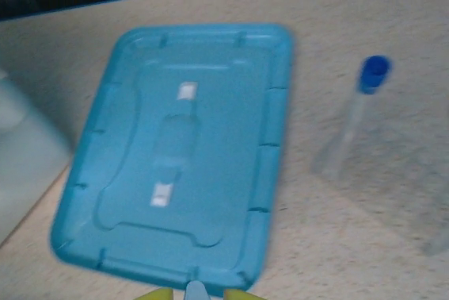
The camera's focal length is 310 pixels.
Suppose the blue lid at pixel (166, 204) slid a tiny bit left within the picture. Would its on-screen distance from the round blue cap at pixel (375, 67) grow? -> Yes
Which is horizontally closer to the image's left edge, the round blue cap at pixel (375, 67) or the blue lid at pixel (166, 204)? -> The blue lid
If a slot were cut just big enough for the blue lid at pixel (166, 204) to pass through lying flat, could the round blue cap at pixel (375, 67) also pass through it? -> Yes
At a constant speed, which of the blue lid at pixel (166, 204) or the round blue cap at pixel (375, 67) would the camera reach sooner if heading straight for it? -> The round blue cap
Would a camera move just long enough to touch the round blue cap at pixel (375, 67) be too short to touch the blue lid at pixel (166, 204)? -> Yes
